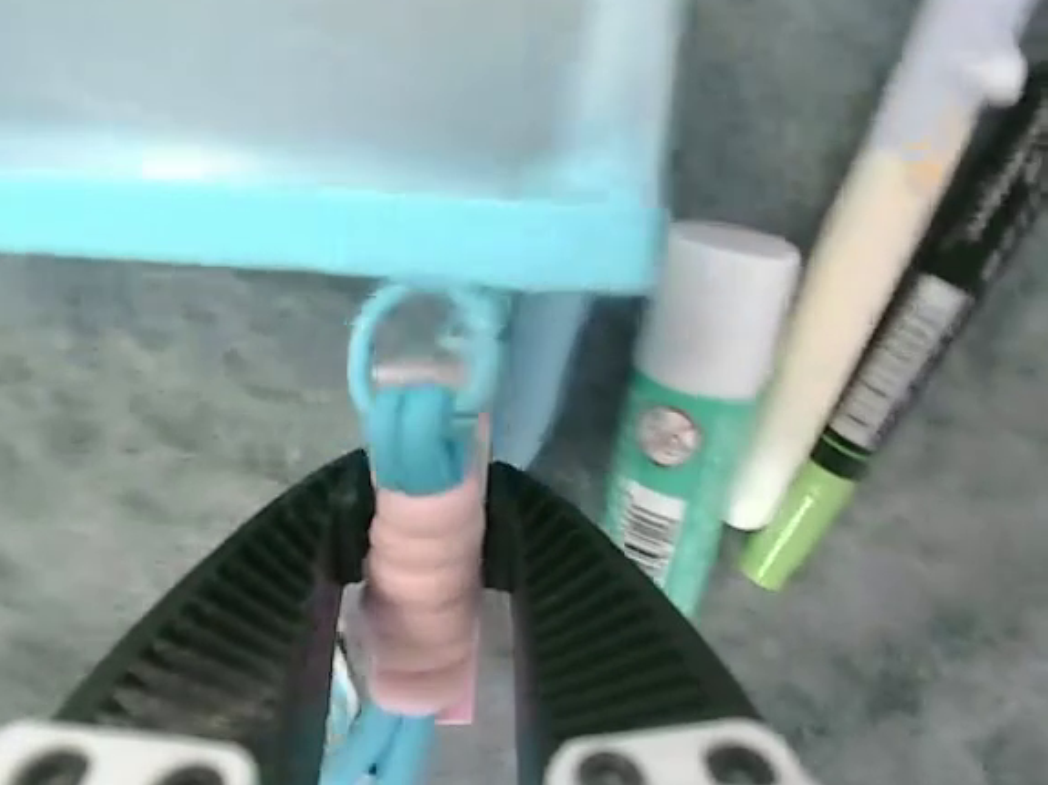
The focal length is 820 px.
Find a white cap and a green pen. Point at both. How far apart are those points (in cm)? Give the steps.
White cap: pixel (709, 336), depth ≈ 13.9 cm
Green pen: pixel (988, 209), depth ≈ 13.6 cm
Offset across the image ≈ 5.0 cm
Depth offset = 13.9 − 13.6 = 0.3 cm
Distance = √(offset across the image² + depth offset²) = √(5.0² + 0.3²) = 5.0 cm
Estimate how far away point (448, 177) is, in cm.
14.2
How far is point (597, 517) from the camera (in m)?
0.160
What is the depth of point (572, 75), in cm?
13.7
